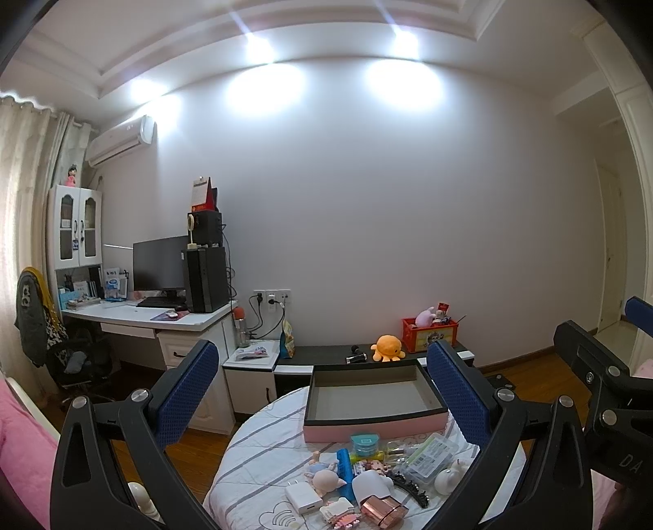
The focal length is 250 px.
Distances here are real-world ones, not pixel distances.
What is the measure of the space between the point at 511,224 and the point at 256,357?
2026 mm

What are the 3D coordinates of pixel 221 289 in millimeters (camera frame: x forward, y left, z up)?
(1461, 603, -128)

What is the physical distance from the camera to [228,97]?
151.8 cm

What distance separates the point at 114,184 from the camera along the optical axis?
64.18 inches

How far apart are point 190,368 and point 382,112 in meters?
1.867

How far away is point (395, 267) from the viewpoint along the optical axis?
1572 mm

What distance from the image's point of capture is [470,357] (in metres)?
1.203

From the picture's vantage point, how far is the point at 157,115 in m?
1.556

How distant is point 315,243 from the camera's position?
62.21 inches

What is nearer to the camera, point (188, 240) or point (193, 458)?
point (193, 458)

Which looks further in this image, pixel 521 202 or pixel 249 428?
pixel 521 202

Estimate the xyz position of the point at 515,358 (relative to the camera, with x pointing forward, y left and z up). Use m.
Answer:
(1.589, -1.689, -0.777)

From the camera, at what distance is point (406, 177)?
1.521m

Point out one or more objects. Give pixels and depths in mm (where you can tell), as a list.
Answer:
- white cube charger [303,498]
- striped white cloth [253,461]: 334 mm

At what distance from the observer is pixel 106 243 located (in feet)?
5.514

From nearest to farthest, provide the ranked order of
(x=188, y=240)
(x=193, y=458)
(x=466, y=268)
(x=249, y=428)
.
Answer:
(x=249, y=428), (x=193, y=458), (x=188, y=240), (x=466, y=268)

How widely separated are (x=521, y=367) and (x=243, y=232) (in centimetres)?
248.5

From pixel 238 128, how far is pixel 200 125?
0.344 metres
